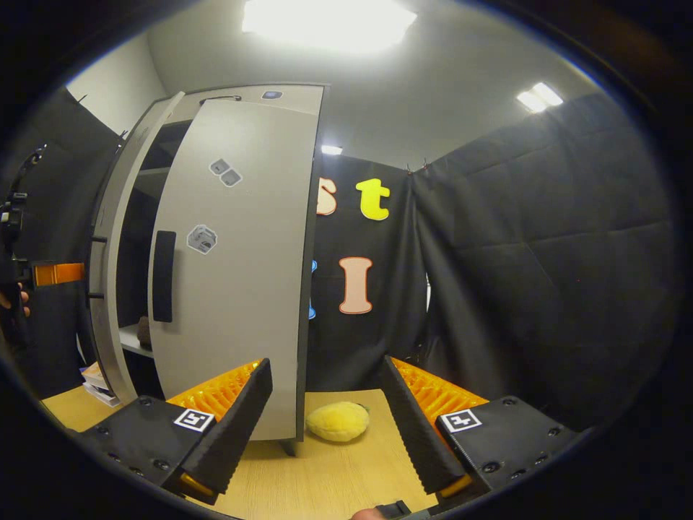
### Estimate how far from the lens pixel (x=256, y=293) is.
About 35.2 cm.

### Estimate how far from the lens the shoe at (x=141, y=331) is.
About 32.2 cm.

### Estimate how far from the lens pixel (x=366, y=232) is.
About 122.1 cm.

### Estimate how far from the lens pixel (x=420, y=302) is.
About 114.4 cm.

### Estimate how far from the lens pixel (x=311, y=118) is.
About 41.8 cm.

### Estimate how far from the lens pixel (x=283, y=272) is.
About 37.8 cm.

